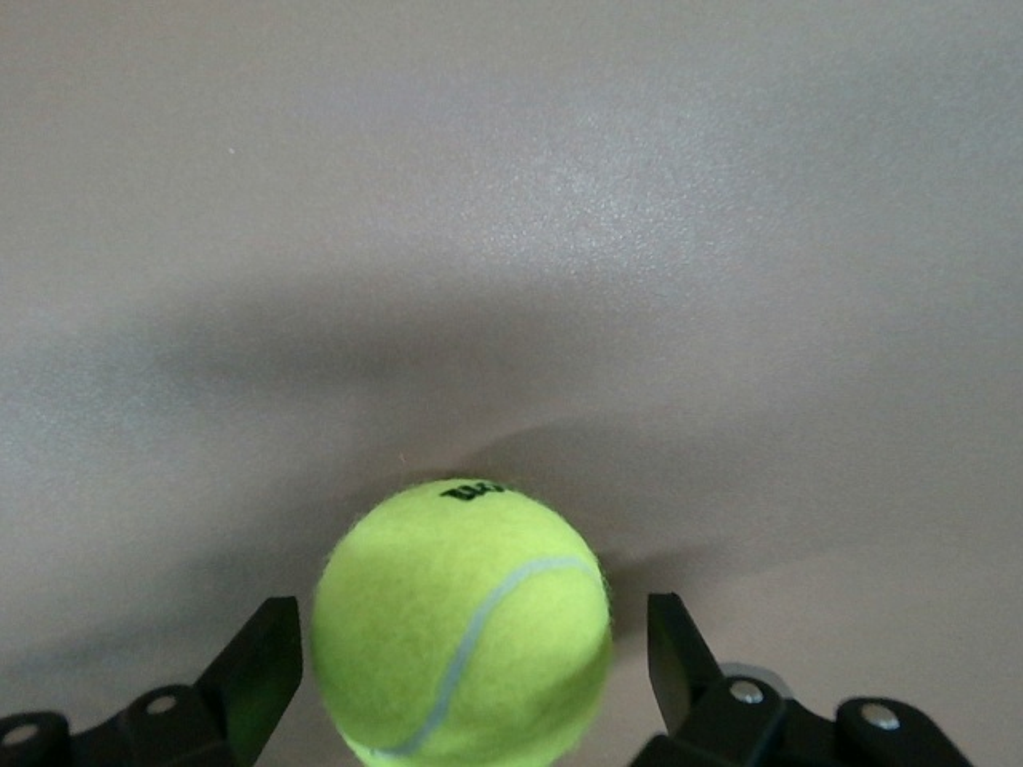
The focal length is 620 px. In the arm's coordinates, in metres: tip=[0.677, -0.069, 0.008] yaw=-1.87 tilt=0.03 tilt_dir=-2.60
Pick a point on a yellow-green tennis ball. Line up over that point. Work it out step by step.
Yellow-green tennis ball: at (464, 639)
Going straight down, the gripper lands at: (474, 611)
Error right in the picture ≈ 0.000 m
Error up in the picture ≈ 0.017 m, after correcting for the viewing angle (in raw pixels, the point is below the landing spot)
Picture right, in the arm's axes = (cos(yaw), sin(yaw)) = (cos(-1.87), sin(-1.87)) = (-0.295, -0.956)
Picture up, in the arm's axes = (-sin(yaw), cos(yaw)) = (0.956, -0.295)
Move = error right × picture right + error up × picture up = 0.000 × (-0.295, -0.956) + 0.017 × (0.956, -0.295) = (0.016, -0.005) m
New position = tip + move = (0.677, -0.069) + (0.016, -0.005) = (0.693, -0.074) m
Length of the move = √(0.016² + (-0.005)²) = 0.017 m
Lined up to begin with (within 0.02 m)? 0.017 < 0.02, so yes
